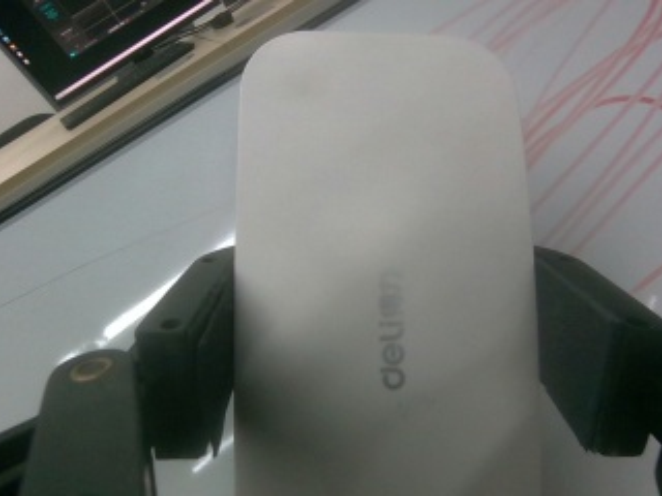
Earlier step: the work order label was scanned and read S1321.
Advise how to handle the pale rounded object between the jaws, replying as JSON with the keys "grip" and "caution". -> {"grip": "hold it by its two long sides", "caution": "squeeze only firmly enough to stop it slipping"}
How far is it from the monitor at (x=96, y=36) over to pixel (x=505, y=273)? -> 1.662 meters.
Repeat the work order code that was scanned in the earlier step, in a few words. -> Work order S1321
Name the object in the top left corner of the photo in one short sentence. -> It is a monitor with a dark screen.
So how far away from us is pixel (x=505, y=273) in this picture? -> 0.091 meters.
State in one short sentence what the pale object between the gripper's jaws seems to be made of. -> Its visible outer surface seems to be smooth plastic.
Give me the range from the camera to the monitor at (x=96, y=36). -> 1.406 meters.
